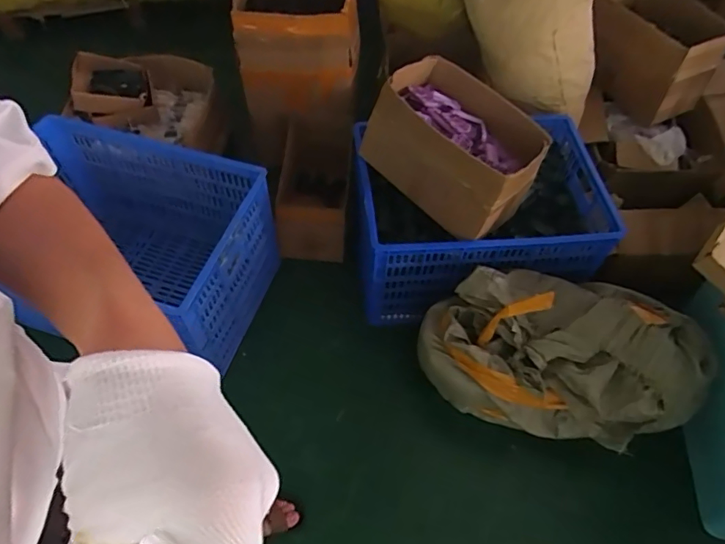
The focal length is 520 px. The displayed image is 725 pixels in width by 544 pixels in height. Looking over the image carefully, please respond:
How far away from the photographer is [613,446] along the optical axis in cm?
116.3

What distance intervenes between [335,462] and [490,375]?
446 millimetres

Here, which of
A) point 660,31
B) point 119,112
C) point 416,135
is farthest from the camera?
point 119,112

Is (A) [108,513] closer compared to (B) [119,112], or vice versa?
(A) [108,513]

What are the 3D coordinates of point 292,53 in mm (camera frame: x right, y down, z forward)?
(-190, -601, 1431)

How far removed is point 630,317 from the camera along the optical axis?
3.964ft

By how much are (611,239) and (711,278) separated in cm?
24.2

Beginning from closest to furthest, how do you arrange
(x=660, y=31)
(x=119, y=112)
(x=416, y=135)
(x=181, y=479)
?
(x=181, y=479) → (x=416, y=135) → (x=660, y=31) → (x=119, y=112)

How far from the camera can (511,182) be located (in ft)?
3.572

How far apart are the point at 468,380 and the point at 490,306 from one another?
0.182 m

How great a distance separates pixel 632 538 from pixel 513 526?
0.281 m

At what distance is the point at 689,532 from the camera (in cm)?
118.7

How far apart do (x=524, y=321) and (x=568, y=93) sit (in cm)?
73.5

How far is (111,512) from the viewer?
189 millimetres

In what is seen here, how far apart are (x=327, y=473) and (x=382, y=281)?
0.491 m

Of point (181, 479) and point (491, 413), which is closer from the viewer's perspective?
point (181, 479)

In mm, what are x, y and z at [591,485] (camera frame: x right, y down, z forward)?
(547, 509, 1227)

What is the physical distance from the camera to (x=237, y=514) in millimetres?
185

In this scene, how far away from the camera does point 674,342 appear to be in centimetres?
115.3

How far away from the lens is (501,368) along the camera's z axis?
3.927 feet

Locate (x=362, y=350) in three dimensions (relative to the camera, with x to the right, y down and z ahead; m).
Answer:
(0.001, 0.224, 1.480)

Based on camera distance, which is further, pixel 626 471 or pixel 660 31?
pixel 660 31

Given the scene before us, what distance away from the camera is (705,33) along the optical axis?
4.707 feet
